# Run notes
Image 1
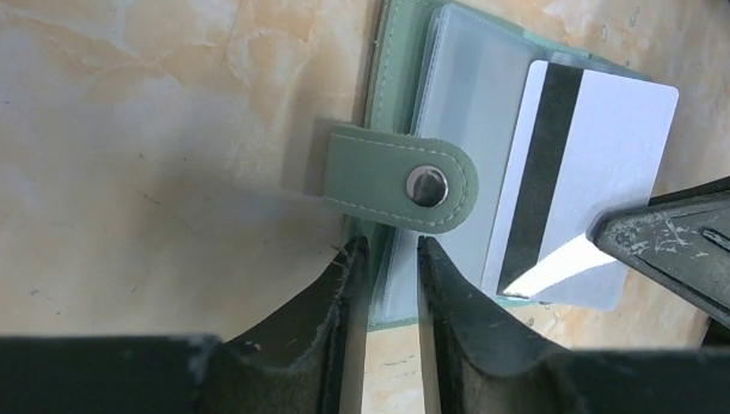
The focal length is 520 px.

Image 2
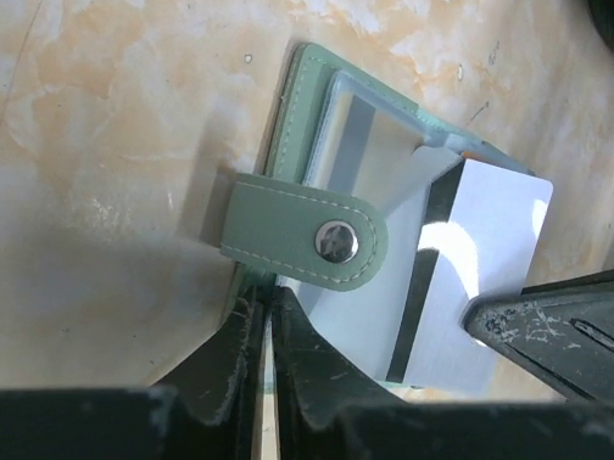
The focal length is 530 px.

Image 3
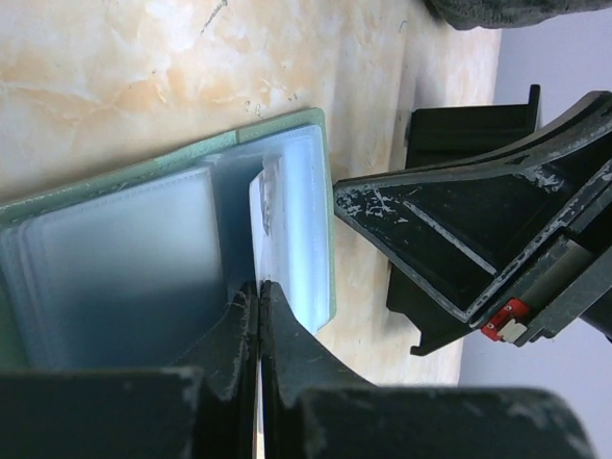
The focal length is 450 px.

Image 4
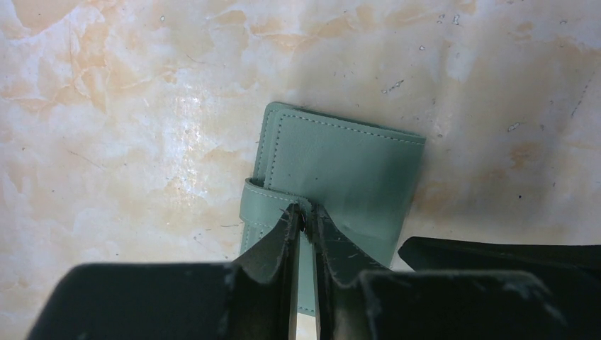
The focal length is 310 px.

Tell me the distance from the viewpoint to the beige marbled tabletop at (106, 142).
6.8 inches
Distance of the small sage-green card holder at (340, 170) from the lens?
5.8 inches
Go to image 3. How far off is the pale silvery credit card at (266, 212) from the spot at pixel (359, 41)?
5.0 inches
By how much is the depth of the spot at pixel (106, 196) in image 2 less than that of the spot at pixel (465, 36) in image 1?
1.4 inches
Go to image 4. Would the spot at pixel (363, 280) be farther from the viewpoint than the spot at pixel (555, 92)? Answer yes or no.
no
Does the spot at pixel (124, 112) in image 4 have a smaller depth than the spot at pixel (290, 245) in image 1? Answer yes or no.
no
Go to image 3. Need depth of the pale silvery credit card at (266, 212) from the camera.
6.5 inches
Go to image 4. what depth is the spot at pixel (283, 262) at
3.1 inches
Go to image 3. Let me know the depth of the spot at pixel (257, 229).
6.1 inches
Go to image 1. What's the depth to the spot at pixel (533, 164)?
7.1 inches
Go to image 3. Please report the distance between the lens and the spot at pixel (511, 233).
7.4 inches
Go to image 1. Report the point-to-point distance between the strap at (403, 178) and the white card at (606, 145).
3.8 inches
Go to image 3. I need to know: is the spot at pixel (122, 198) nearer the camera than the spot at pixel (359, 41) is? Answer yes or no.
yes
